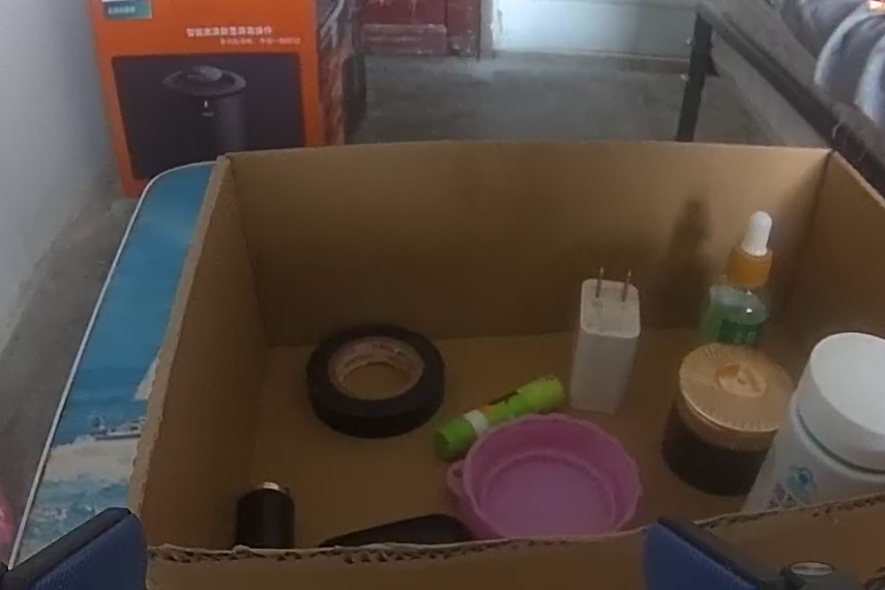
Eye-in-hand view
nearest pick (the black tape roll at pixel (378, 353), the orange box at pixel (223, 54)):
The black tape roll
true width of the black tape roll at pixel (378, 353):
6.3 centimetres
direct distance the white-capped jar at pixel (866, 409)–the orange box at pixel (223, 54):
122.7 centimetres
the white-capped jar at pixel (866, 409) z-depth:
21.0 centimetres
